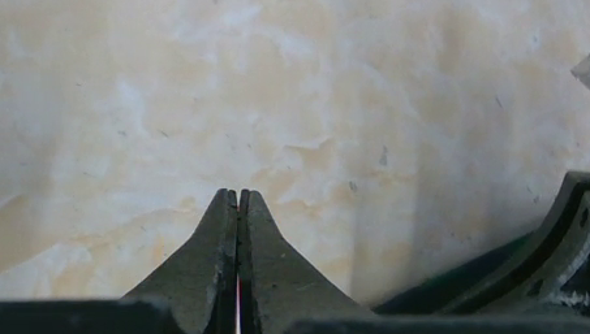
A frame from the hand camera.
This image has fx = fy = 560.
depth of the surface at (482, 139)
Use a full sentence.
Answer:
Seen from the camera, the surface at (482, 139) lies at a depth of 33.5 centimeters.
Depth estimate for the surface at (326, 14), please. Use a full sentence.
Answer:
The scene depth at the surface at (326, 14) is 29.7 centimeters.
Between the surface at (504, 125) and the surface at (472, 311), what's closest to the camera? Use a full sentence.
Answer:
Of the surface at (472, 311) and the surface at (504, 125), the one nearer the lens is the surface at (472, 311).
For the surface at (461, 22) and the surface at (176, 8), which is farther from the camera? Use a full sentence.
Answer:
Ranking the surface at (461, 22) and the surface at (176, 8) by depth, the farther comes out as the surface at (461, 22).
distance from camera to the surface at (468, 276)? Use a full sentence.
Answer:
The surface at (468, 276) lies at roughly 31.0 centimeters from the camera.
